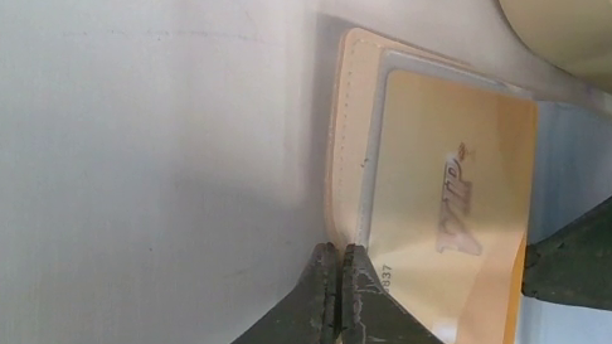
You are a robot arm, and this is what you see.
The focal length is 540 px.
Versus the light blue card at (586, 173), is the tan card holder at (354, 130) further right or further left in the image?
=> Left.
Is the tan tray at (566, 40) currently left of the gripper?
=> No.
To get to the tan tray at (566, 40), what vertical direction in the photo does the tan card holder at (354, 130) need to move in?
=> Up.
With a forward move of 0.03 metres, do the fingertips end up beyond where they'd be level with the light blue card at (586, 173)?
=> No.
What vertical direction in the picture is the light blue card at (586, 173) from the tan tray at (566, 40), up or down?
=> Down.
